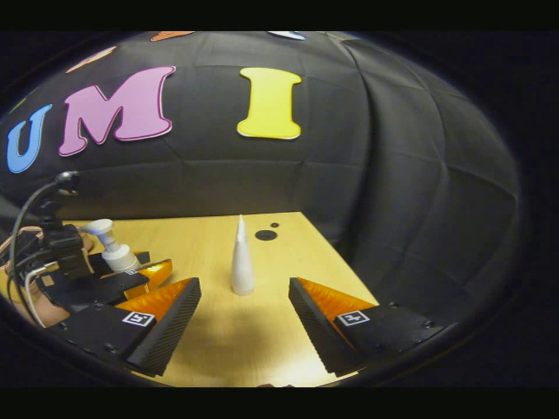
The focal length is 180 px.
Q1. What's farther from the viewpoint: the spot at pixel (283, 332) or the spot at pixel (188, 139)?
A1. The spot at pixel (188, 139)

Q2. depth from camera for the spot at pixel (259, 164)
A2. 43.0 cm

Q3. Tell me the distance from the viewpoint to the spot at pixel (138, 321).
A3. 4.4 cm

